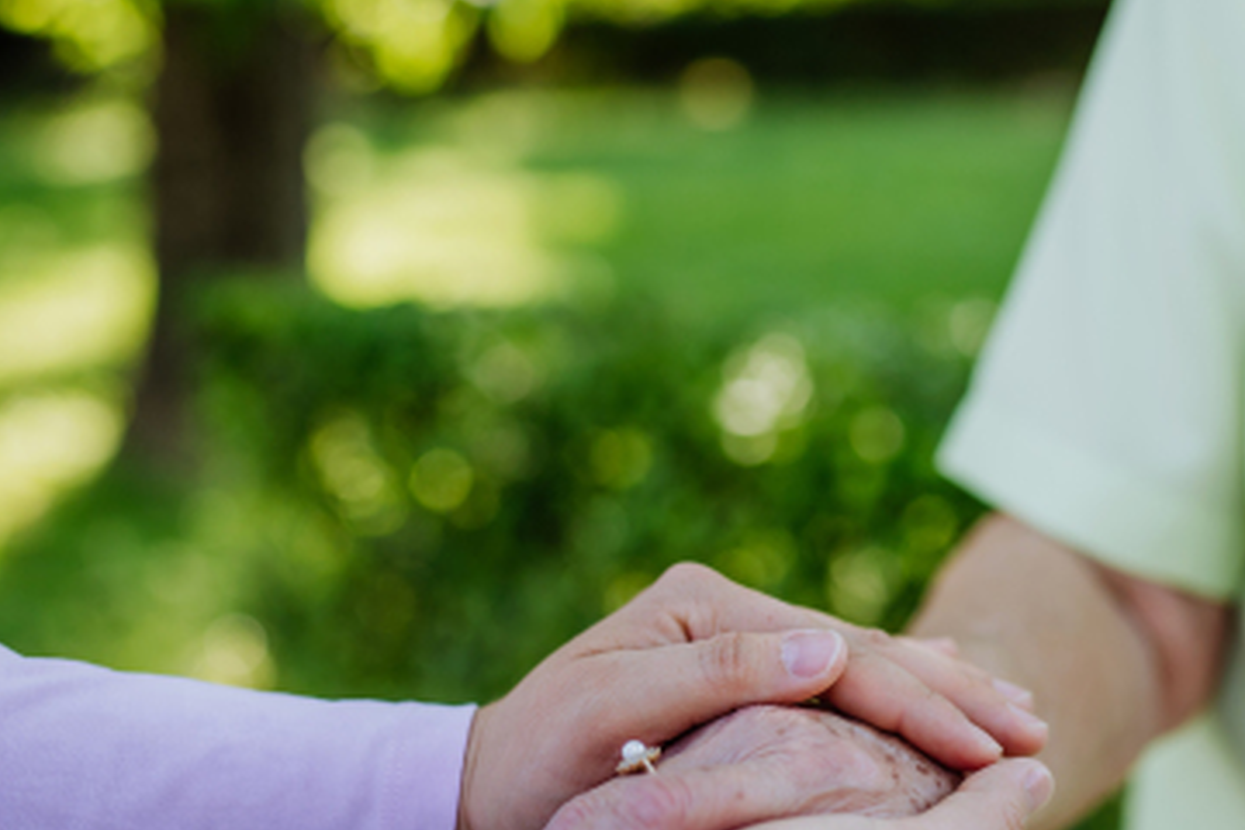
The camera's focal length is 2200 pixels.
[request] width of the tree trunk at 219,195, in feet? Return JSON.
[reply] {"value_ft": 1.0}
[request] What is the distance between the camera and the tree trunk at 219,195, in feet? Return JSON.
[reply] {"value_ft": 14.2}
